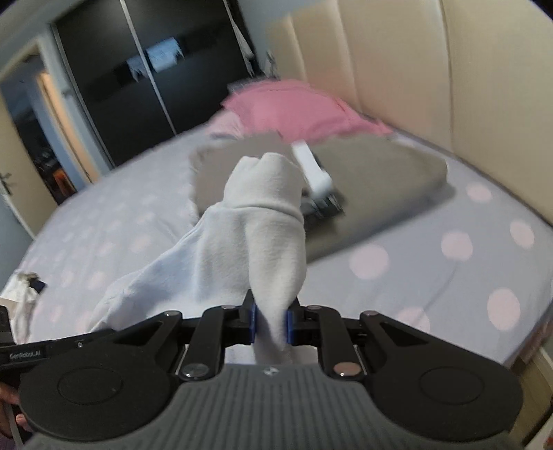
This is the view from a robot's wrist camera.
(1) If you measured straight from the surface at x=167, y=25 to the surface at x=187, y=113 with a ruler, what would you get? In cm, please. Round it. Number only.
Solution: 99
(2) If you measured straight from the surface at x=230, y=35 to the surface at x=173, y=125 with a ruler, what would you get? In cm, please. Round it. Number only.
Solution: 109
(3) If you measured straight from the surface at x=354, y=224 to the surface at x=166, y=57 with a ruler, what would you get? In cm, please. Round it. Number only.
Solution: 249
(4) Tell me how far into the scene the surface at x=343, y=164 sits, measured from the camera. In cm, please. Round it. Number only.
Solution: 53
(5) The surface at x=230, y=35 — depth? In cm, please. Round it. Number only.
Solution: 198
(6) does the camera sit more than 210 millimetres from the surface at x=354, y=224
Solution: yep
